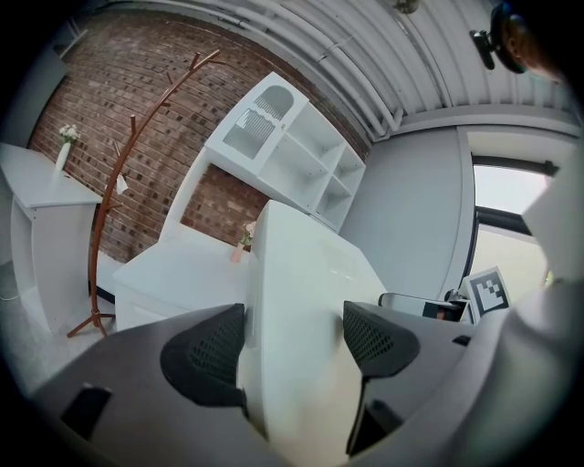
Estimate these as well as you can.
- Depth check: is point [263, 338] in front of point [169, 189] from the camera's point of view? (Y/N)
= Y
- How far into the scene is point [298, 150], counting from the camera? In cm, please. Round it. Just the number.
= 80
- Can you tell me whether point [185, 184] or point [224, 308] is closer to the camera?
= point [224, 308]
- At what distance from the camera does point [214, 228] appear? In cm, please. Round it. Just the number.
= 89
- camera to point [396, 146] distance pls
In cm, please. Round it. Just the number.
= 119
